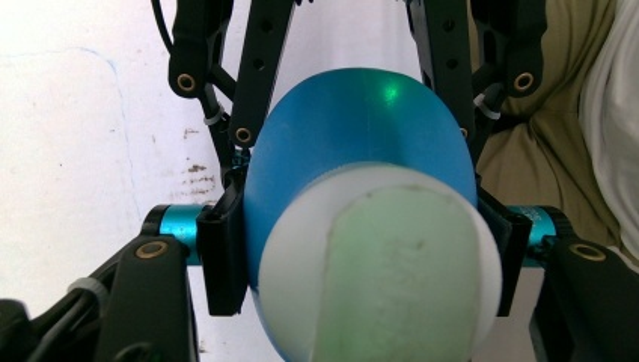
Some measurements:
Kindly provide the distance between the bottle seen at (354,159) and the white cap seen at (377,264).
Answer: roughly 1.8 centimeters
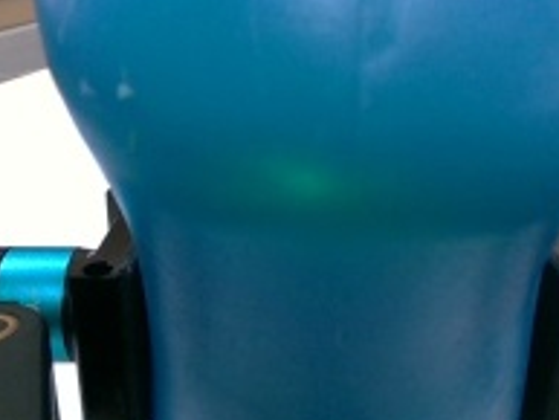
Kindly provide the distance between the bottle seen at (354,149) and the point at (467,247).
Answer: roughly 1.7 centimeters
